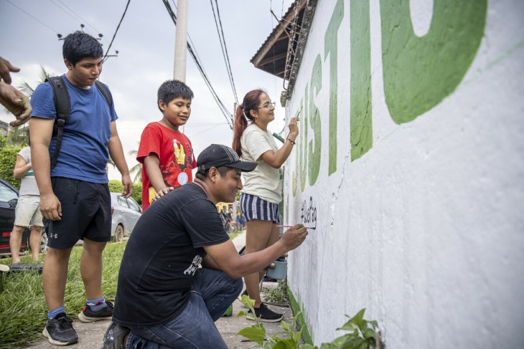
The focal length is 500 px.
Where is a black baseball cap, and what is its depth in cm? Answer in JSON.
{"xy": [222, 159], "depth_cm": 228.9}
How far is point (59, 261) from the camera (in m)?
2.735
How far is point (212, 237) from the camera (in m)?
2.137
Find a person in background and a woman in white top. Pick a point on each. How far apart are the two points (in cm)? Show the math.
Person in background: pixel (77, 182), depth ≈ 276.9 cm
Woman in white top: pixel (260, 182), depth ≈ 311.6 cm
Gap in the image plane ≈ 100.9 cm
Depth gap = 311.6 − 276.9 = 34.7 cm
Straight-line distance = √(gap in the image plane² + depth gap²) = √(100.9² + 34.7²) = 106.7 cm
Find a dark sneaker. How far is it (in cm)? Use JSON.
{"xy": [60, 330], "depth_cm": 265.8}
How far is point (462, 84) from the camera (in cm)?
122.6
